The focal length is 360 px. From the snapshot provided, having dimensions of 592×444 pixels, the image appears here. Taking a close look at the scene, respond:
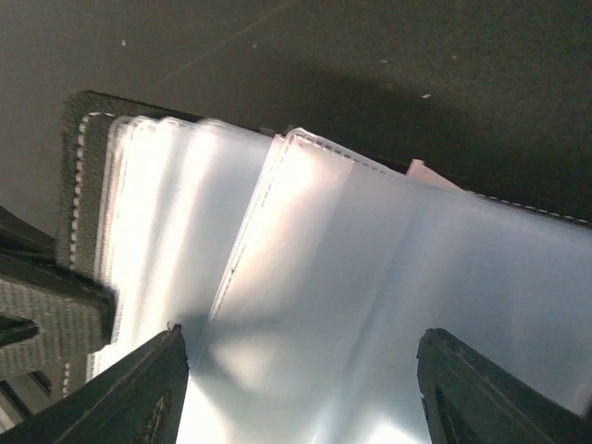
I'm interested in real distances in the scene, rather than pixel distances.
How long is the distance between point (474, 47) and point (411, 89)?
0.020m

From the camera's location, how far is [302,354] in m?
0.103

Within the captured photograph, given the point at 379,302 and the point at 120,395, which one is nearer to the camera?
the point at 120,395

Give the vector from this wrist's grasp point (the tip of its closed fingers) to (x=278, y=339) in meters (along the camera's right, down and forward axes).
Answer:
(-0.007, -0.001, 0.006)

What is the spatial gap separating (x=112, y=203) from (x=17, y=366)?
0.163 ft

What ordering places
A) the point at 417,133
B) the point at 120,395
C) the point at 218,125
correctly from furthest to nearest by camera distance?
the point at 417,133 > the point at 218,125 > the point at 120,395

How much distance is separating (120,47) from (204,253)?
0.458ft

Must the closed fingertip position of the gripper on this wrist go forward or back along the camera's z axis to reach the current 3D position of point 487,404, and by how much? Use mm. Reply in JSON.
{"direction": "back", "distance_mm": 34}

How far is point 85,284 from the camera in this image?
9.4cm

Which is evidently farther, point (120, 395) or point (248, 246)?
point (248, 246)

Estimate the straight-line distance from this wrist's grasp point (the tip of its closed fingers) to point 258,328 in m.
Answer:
0.014

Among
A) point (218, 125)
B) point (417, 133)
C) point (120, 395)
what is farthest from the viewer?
point (417, 133)

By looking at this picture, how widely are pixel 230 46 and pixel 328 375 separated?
4.99 inches

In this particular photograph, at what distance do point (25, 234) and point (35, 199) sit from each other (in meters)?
0.146

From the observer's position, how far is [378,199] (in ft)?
0.322

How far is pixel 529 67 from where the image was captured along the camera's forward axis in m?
0.098

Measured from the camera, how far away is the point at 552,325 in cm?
9.0

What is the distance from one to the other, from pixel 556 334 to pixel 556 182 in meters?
0.039

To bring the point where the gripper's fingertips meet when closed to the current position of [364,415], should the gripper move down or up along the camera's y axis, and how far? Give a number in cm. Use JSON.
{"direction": "down", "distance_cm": 2.2}

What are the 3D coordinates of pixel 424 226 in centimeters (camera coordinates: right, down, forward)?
(3.6, 0.1, 9.8)

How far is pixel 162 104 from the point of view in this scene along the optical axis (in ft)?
0.536

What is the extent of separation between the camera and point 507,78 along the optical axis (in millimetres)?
100

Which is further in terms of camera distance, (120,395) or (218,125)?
(218,125)

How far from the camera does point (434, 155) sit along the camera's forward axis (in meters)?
0.110

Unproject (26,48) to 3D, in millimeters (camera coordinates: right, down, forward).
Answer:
(-161, -106, 217)

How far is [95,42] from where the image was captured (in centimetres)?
18.5

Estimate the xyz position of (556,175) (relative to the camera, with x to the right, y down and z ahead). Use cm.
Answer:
(7.0, -1.3, 9.5)
